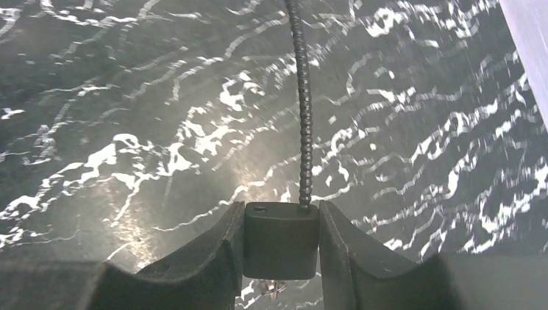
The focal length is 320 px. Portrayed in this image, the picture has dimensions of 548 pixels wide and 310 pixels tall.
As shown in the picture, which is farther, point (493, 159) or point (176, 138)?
point (493, 159)

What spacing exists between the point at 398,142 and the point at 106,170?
1.051 feet

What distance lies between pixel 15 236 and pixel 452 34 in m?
0.527

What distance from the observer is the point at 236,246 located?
10.4 cm

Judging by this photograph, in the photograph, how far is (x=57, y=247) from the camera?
0.303 meters

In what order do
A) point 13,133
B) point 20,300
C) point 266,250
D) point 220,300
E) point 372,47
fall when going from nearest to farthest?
1. point 20,300
2. point 220,300
3. point 266,250
4. point 13,133
5. point 372,47

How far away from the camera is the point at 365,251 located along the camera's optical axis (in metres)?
0.083

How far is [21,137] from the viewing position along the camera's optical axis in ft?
0.985

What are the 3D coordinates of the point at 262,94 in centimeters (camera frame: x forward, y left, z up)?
(34.7, 1.2, 6.5)

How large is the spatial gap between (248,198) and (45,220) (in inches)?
7.48

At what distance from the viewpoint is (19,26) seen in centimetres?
30.3

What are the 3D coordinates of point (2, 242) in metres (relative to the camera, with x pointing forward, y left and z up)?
(0.294, 0.245, -0.079)

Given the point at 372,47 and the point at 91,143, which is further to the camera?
the point at 372,47

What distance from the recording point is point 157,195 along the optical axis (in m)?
0.322

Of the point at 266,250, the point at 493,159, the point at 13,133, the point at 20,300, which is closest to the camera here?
the point at 20,300

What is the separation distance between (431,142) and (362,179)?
105mm

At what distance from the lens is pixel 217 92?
0.337 metres

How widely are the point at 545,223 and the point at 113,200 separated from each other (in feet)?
1.817

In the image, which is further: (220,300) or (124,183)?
(124,183)

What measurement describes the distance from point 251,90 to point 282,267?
24.2 cm

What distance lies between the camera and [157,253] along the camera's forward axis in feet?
1.051

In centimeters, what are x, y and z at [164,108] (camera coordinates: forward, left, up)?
(32.6, 10.9, 4.6)

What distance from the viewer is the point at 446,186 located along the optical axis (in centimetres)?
39.2
